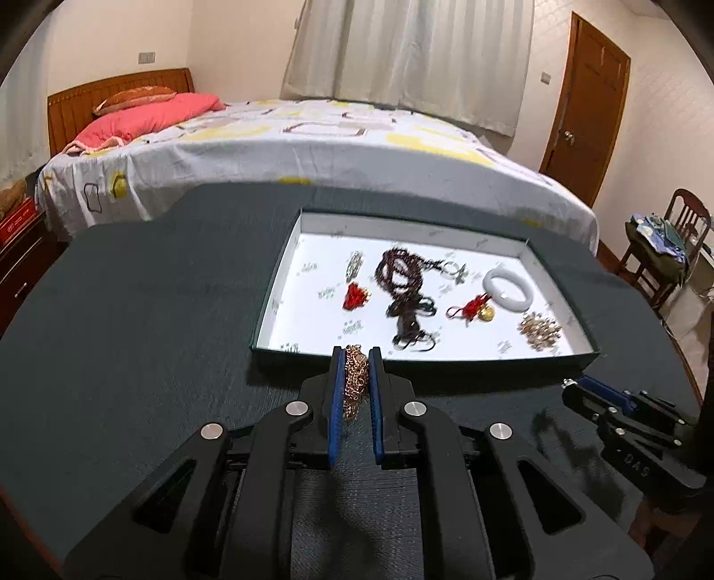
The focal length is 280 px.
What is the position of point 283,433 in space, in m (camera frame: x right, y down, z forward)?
(-0.020, 0.040, 0.066)

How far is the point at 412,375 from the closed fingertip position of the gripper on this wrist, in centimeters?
7.6

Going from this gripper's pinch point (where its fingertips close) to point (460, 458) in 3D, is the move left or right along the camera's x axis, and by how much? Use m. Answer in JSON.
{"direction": "right", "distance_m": 0.026}

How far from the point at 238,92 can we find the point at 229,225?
190.2 cm

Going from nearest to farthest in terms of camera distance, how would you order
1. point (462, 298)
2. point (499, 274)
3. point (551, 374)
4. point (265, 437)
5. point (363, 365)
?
point (265, 437) → point (363, 365) → point (551, 374) → point (462, 298) → point (499, 274)

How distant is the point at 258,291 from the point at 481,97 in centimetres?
197.4

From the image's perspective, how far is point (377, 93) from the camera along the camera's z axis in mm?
1468

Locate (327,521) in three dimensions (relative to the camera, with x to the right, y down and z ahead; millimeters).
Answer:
(-18, 139, 119)

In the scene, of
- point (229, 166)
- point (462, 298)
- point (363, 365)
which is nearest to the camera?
point (363, 365)

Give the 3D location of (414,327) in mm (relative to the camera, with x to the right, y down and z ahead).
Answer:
(48, 33, 228)

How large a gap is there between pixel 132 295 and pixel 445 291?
1.132 feet

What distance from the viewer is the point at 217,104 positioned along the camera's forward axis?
1153 mm

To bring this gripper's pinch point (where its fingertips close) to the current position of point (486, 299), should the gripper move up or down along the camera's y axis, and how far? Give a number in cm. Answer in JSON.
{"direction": "up", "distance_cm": 2.3}

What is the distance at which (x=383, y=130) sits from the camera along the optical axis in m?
0.707

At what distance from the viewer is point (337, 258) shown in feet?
1.010

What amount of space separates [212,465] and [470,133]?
1.909 m

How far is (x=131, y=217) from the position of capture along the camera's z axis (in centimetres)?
56.4

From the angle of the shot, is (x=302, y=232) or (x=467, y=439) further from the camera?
(x=302, y=232)

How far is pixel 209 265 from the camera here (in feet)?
0.906

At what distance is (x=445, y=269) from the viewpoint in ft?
1.039

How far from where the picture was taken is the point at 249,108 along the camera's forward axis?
1.157 meters

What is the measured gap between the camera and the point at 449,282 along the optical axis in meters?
0.300

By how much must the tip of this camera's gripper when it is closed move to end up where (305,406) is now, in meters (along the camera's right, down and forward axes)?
(-0.016, 0.002, -0.052)

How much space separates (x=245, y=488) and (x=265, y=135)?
2.201 feet

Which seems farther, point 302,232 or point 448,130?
point 448,130

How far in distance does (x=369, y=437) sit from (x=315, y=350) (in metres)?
0.081

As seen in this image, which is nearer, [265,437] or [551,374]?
[265,437]
